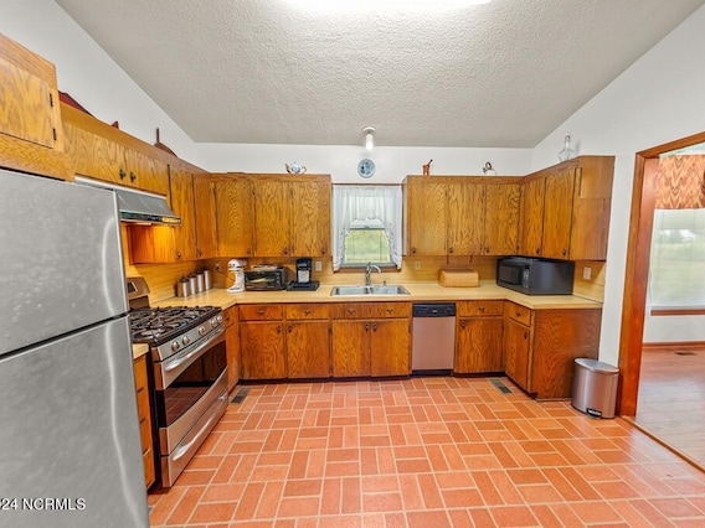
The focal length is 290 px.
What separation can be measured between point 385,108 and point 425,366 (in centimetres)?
270

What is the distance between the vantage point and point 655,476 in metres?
1.74

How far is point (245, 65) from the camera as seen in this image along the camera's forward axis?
233 centimetres

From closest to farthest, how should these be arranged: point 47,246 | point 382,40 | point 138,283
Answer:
point 47,246, point 382,40, point 138,283

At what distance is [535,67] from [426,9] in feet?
3.61

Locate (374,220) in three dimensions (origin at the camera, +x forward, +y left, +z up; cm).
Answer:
(359, -29, 56)

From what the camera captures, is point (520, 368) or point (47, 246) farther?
point (520, 368)

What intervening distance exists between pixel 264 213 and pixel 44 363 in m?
2.52

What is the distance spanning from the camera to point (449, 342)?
3.00 meters

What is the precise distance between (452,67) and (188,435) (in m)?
3.39

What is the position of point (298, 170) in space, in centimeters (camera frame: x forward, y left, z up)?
(328, 60, 107)

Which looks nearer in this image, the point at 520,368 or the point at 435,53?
the point at 435,53

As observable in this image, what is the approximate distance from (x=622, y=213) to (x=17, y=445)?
3.64 metres

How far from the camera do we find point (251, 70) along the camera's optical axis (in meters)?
2.38

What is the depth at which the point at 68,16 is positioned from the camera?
186 centimetres

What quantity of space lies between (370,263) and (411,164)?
133cm

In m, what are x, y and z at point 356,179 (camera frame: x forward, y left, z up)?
(3.53, -0.07, 1.05)

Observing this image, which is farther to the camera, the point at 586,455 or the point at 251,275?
the point at 251,275

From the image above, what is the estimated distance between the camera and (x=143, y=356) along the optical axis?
170 centimetres

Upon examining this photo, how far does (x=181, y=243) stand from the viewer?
2696 mm

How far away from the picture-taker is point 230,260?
11.3 ft

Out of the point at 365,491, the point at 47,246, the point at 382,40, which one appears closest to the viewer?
the point at 47,246

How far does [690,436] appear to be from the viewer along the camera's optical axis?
80.9 inches
